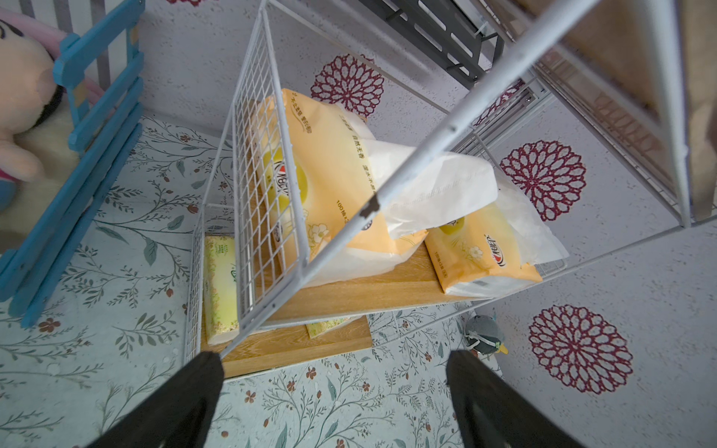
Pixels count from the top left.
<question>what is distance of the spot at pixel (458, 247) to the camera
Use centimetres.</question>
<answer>22.9 cm</answer>
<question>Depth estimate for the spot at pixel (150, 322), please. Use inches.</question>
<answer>12.3 in</answer>
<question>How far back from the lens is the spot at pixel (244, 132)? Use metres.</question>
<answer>0.198 m</answer>
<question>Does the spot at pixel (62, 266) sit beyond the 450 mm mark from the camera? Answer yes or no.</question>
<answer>no</answer>
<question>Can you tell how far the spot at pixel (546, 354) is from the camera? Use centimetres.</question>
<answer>63.5 cm</answer>
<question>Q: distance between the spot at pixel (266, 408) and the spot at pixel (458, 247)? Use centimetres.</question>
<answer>31.3 cm</answer>
